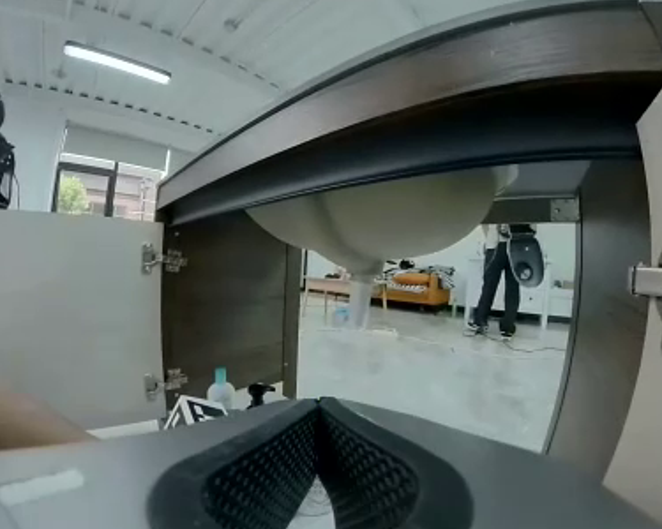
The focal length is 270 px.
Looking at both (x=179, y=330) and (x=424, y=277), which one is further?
(x=424, y=277)

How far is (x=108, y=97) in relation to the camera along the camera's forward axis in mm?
2916

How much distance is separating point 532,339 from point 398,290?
1.838 meters

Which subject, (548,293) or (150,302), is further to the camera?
(548,293)

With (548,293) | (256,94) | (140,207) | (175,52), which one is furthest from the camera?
(140,207)

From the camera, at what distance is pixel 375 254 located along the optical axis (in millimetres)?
442

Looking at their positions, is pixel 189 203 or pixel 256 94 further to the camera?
pixel 256 94

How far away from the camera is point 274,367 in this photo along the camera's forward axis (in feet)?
2.706

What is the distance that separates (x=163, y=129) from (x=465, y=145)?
5.156 m

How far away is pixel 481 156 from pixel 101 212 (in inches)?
198.12

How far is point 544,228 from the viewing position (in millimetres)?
3119

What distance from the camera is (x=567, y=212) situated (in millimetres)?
424

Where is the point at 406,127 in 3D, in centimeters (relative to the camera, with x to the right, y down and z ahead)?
(5.6, -10.0, 18.1)

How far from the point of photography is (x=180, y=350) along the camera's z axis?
22.45 inches

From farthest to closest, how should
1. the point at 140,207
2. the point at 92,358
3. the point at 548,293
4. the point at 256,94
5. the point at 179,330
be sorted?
the point at 140,207 > the point at 256,94 > the point at 548,293 > the point at 179,330 > the point at 92,358

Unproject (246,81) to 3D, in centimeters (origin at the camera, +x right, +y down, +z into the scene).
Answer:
(-101.5, -223.6, 281.0)

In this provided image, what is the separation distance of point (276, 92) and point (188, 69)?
1.173m

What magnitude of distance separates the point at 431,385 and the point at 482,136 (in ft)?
4.607

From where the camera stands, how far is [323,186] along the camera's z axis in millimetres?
247

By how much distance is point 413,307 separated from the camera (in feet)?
12.693

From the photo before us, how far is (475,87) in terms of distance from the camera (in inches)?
5.47

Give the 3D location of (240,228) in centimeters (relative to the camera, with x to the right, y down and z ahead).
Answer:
(-24.7, -10.1, 70.8)

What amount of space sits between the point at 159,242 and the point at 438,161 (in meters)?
0.563
